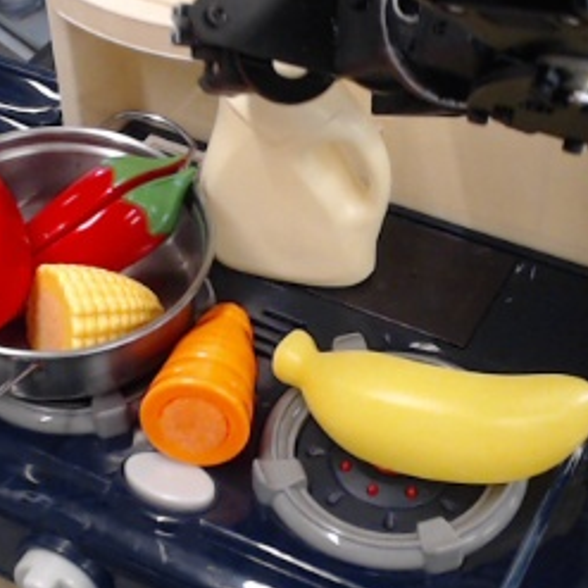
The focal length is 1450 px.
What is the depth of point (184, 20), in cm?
36.7
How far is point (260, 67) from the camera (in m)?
0.38
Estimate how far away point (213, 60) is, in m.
0.38
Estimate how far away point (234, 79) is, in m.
0.37
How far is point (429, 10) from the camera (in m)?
0.32
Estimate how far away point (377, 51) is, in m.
0.34
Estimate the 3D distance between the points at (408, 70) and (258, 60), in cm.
6.2
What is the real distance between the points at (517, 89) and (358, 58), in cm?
8.2
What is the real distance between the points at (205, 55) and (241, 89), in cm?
1.4
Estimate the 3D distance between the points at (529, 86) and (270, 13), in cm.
10.6
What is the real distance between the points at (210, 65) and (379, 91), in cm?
4.6
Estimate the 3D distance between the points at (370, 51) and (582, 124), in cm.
6.5
